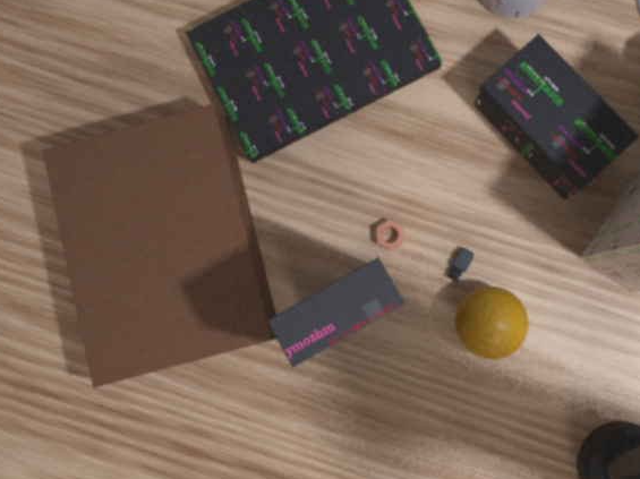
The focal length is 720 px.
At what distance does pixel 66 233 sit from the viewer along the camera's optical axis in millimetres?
681

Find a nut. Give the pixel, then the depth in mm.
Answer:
[383,228], 692 mm

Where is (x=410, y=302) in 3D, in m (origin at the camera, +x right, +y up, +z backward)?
(0.088, -0.062, -0.697)

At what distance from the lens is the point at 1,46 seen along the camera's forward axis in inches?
30.15

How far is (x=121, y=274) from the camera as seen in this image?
0.67m

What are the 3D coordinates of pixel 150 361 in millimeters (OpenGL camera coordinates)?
(-152, -110, -662)

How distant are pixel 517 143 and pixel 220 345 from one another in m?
0.34

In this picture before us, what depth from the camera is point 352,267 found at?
0.71 meters

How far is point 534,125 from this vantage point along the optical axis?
2.069 ft

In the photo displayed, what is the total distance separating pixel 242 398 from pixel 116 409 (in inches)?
4.93

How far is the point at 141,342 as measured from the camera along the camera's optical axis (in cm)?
66.4

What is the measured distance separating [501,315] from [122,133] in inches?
15.20

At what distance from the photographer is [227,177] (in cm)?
66.9

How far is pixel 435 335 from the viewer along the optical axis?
0.69 metres
